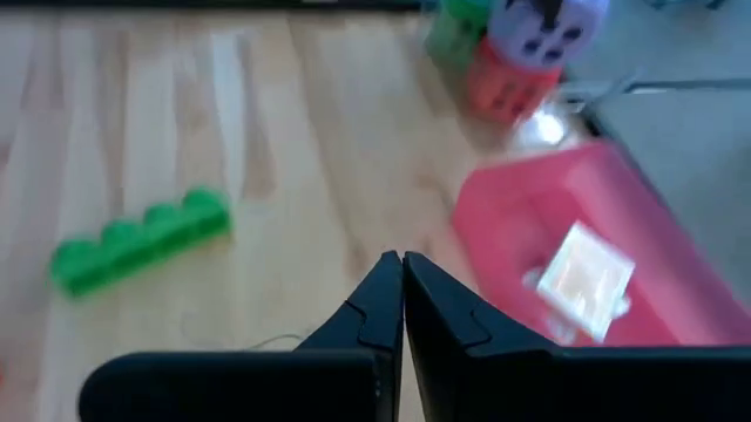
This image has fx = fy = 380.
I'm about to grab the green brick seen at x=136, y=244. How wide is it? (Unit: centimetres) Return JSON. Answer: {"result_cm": 3.7}
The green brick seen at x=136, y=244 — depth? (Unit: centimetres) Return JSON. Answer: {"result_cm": 28.6}
